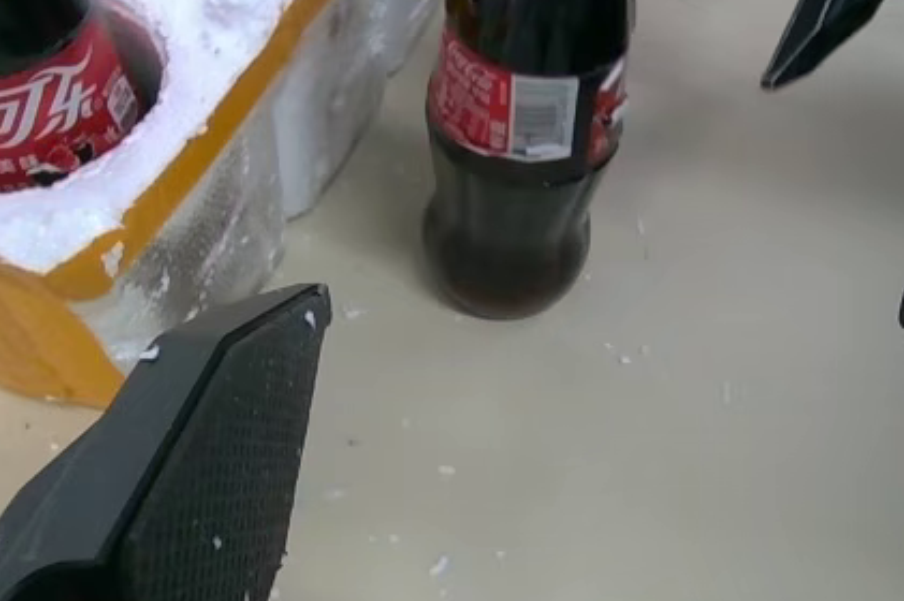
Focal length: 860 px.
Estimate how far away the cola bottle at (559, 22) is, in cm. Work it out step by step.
True size ≈ 4.5 cm
Opposite edges: (446, 14), (631, 28)
Size in the image = √((631 − 446)² + (28 − 14)²) = 186 px
Depth = focal length × true size ÷ size in the image = 860 × 4.5 ÷ 186 = 20.8 cm
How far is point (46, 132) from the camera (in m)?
0.177
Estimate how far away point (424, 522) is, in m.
0.234
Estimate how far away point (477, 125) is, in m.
0.215
